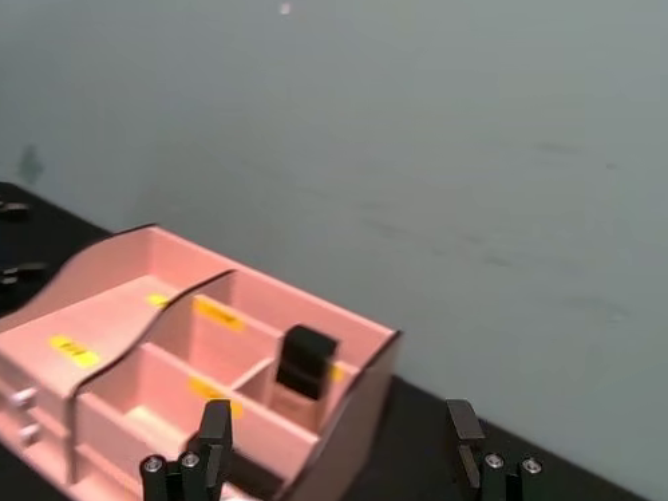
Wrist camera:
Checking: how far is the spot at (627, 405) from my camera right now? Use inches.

Roughly 20.0 in

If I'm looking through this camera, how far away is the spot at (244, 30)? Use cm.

Roughly 59.9 cm

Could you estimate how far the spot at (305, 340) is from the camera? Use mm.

Roughly 372 mm

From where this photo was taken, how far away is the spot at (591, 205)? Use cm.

Roughly 47.7 cm

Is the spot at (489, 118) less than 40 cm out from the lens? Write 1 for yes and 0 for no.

0

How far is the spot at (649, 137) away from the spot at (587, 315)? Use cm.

Roughly 16.9 cm

